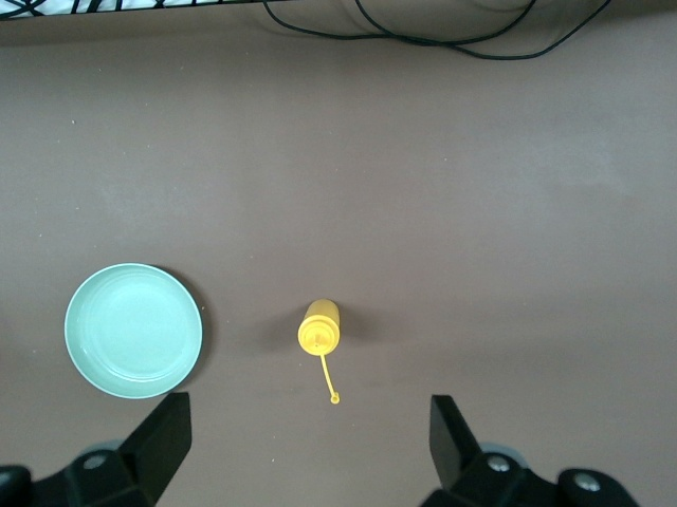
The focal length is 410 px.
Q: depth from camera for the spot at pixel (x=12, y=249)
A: The depth is 23.8 in.
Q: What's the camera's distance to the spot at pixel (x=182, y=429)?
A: It's 5.7 in away.
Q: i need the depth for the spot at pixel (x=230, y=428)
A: Around 24.4 in.
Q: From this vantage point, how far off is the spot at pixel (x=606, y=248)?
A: 23.8 in.
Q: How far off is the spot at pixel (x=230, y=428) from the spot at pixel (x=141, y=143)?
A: Best guess: 17.6 in.
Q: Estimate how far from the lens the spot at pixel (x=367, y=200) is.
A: I'd say 23.6 in.
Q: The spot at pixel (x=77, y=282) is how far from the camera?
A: Depth: 23.9 in.
